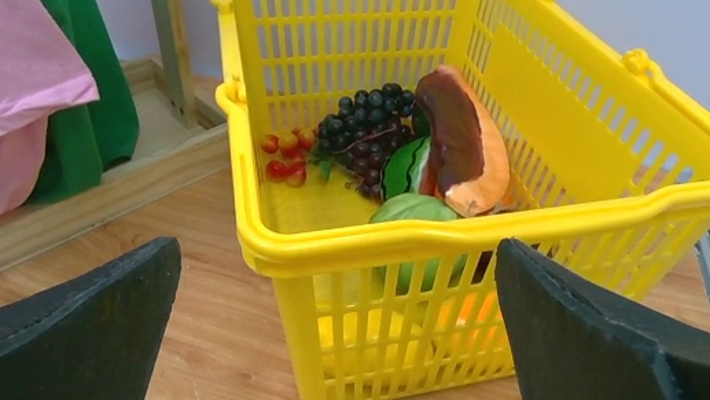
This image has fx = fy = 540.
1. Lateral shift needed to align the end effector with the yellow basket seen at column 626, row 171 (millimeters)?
right 219 millimeters
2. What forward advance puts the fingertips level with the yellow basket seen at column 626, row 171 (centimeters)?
19.8 centimeters
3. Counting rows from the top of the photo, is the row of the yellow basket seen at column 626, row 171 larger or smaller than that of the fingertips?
smaller
